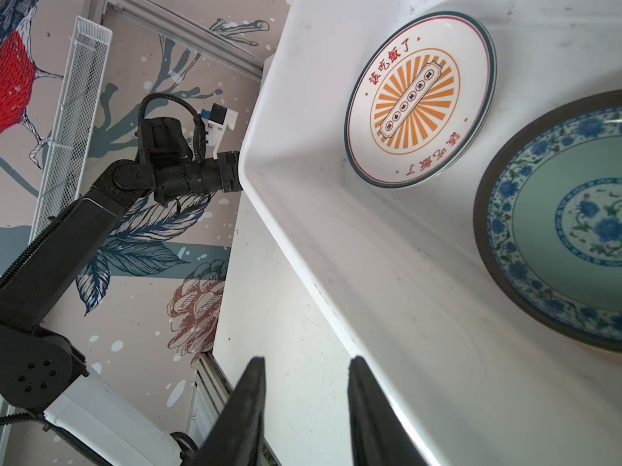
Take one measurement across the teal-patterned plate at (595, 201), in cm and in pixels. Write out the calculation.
Actual size ~ 15.0 cm
Opposite edges: (595, 95), (595, 345)
Apparent size = 345 - 95 = 250 px
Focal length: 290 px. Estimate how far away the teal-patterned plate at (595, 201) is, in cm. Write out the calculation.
Distance = focal length * actual size / apparent size = 290 * 15.0 / 250 = 17.4 cm
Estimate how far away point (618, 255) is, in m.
0.183
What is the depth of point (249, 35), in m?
0.666
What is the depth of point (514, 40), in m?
0.263
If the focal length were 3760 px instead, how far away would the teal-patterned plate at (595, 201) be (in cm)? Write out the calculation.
Distance = focal length * actual size / apparent size = 3760 * 15.0 / 250 = 225.6 cm
